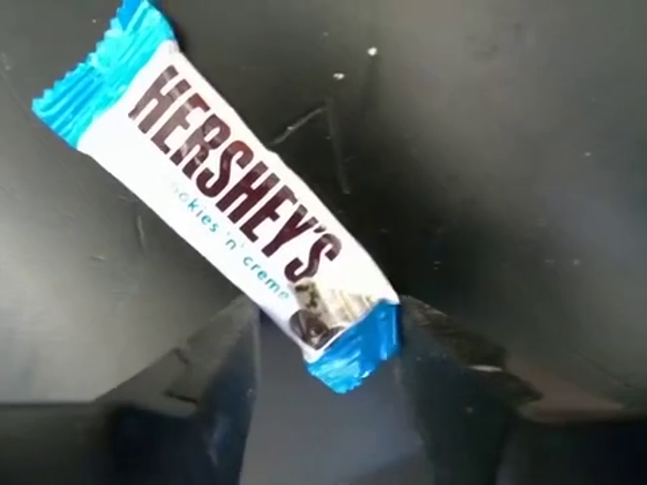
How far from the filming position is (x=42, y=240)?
94mm

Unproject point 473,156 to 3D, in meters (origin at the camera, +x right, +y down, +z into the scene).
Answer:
(0.030, -0.017, 0.090)

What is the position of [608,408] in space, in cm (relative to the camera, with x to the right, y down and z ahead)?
(3.7, 2.1, 5.9)

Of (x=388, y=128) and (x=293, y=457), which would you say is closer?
(x=388, y=128)

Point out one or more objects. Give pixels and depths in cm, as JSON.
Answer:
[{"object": "slim candy bar", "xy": [225, 193], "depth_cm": 8.4}]

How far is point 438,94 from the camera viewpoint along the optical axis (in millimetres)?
86

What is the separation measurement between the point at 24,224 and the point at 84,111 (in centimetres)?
3.3

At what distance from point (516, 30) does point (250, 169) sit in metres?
0.055

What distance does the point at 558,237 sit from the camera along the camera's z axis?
9.5 centimetres

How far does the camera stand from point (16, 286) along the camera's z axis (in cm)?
9.6

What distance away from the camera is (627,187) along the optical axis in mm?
92

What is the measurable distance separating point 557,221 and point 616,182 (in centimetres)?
1.3

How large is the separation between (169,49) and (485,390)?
0.263 feet

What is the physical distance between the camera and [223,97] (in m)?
0.082

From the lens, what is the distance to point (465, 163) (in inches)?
3.54

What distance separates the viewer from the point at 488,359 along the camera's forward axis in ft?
0.238

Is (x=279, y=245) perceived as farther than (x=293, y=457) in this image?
No
